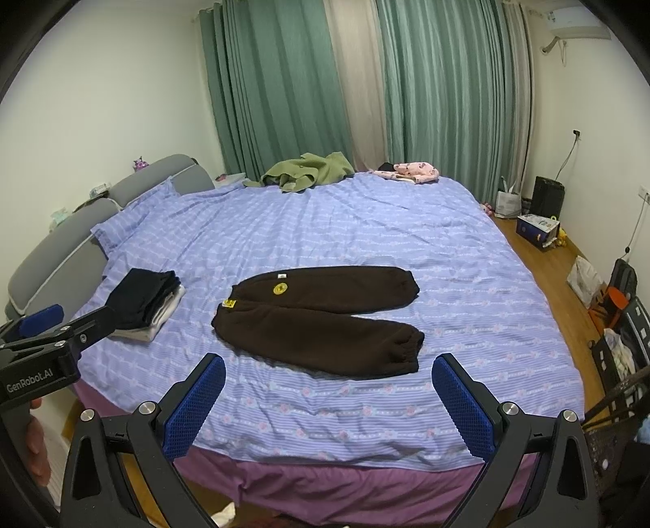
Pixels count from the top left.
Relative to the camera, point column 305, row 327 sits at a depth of 56.1cm.
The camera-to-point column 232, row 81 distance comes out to 167.8cm.
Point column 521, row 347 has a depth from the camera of 46.9cm.
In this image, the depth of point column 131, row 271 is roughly 77.1cm.
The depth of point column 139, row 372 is 51.8cm.
